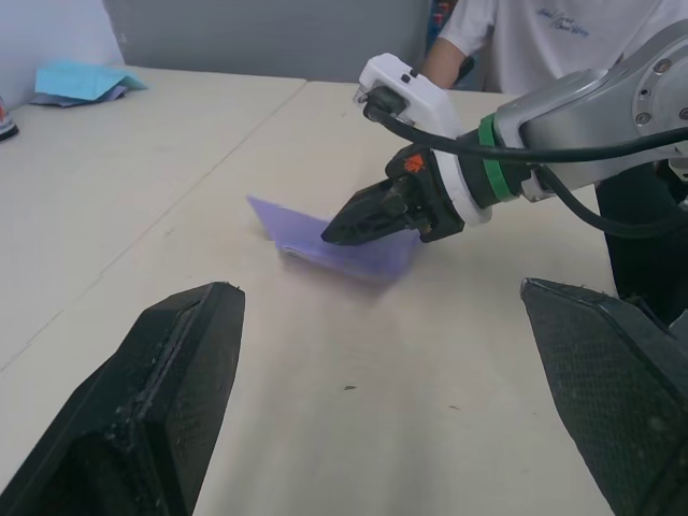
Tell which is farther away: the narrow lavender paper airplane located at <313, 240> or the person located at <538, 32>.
The person.

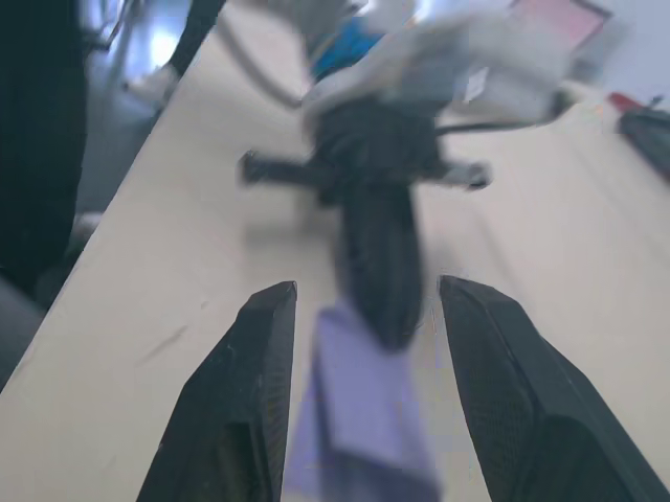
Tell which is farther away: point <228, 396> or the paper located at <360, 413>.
The paper located at <360, 413>.

